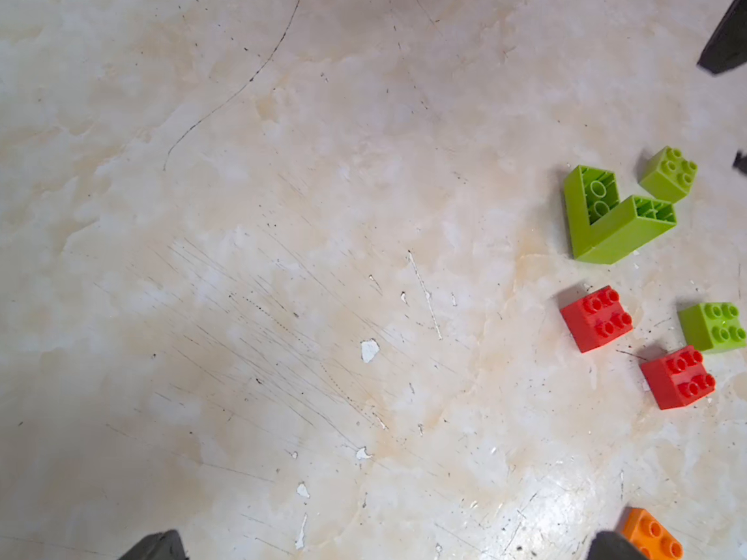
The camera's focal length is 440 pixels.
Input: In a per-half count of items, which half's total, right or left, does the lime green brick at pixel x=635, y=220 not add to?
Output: left
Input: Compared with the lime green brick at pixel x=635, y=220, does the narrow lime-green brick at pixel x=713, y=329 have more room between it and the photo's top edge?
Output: yes
